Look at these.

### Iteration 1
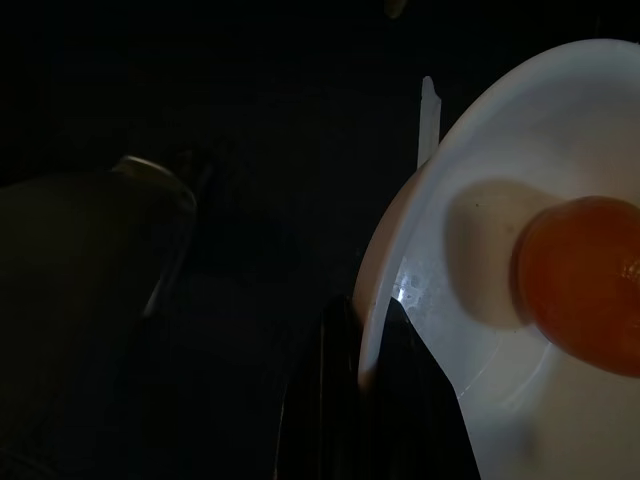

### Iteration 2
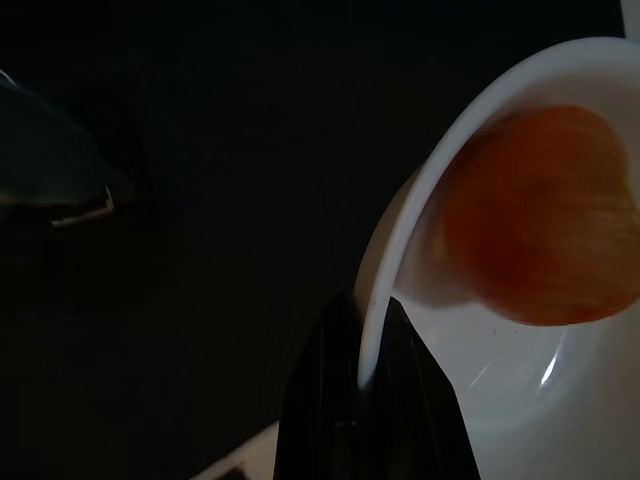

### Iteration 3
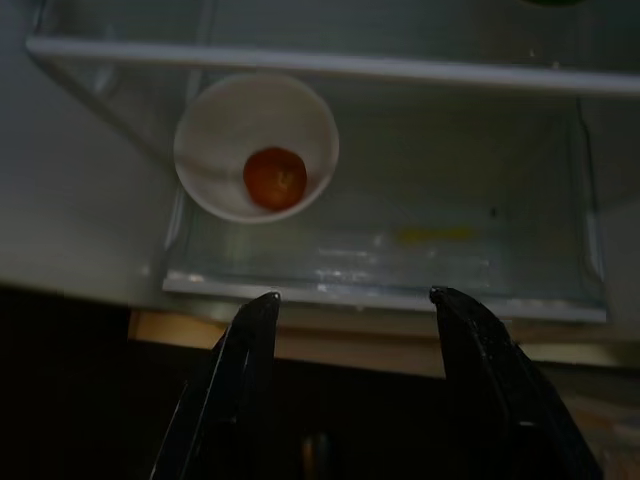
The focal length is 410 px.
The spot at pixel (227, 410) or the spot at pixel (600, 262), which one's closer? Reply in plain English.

Pretty sure it's the spot at pixel (227, 410).

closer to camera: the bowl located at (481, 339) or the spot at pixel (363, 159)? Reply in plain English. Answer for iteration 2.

Going with the bowl located at (481, 339).

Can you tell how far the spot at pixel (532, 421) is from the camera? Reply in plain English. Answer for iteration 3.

Close to 66 mm.

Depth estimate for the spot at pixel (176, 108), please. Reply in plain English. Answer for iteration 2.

I'd estimate 331 mm.

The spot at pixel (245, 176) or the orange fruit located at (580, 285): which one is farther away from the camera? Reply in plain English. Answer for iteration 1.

The spot at pixel (245, 176) is the farther one.

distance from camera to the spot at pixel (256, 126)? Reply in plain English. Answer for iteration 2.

I'd say 347 mm.

